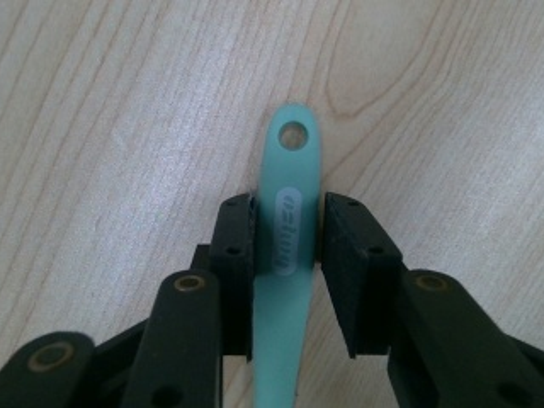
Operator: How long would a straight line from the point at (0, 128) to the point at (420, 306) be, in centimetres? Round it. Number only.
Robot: 12
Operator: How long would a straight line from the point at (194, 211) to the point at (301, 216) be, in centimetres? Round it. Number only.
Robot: 4
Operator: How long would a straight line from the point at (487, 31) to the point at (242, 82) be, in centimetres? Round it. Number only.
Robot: 7
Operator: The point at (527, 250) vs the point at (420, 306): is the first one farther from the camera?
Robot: Yep.
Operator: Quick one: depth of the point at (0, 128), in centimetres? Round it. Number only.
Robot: 10
